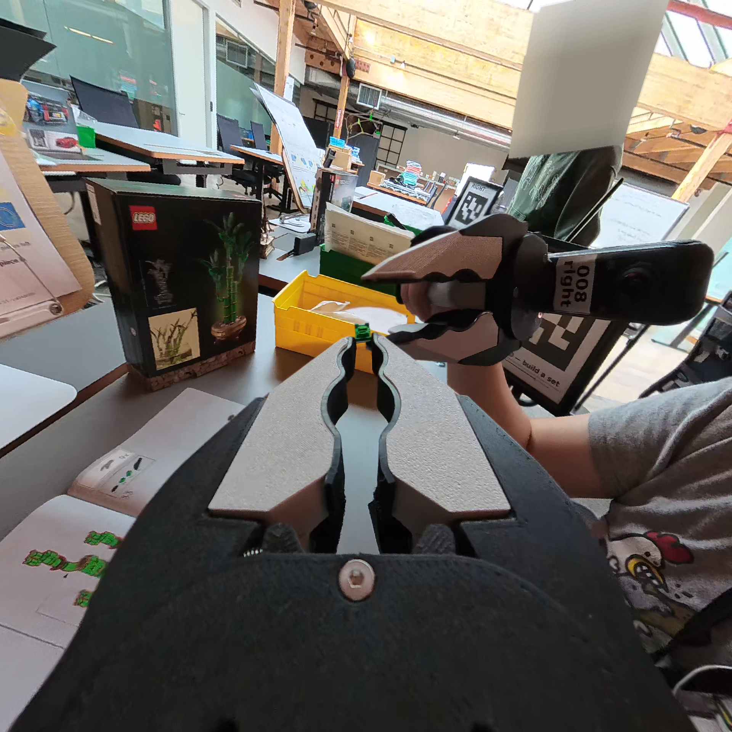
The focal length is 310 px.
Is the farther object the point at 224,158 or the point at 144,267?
the point at 224,158

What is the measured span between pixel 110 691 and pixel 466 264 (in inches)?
7.62

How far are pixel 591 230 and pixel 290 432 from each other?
1478 millimetres

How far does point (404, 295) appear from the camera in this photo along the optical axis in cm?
25.6

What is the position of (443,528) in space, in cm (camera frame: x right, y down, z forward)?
(1.5, 3.2, 6.0)

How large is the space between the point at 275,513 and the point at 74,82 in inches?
150.84

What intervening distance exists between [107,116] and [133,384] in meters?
3.467

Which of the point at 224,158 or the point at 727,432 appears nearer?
the point at 727,432

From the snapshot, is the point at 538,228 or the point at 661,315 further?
the point at 538,228

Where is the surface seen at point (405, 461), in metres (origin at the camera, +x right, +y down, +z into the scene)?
(0.010, 0.023, 0.075)

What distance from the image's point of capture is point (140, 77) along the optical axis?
424.9cm

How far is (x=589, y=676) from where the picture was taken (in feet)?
0.133

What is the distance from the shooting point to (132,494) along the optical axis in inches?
12.69

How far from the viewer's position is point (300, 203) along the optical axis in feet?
4.012

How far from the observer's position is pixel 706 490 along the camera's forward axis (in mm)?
289

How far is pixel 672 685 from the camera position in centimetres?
24.7

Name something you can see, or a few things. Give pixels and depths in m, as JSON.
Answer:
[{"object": "whiteboard", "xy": [638, 221], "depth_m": 2.804}]

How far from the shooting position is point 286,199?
4.860 metres
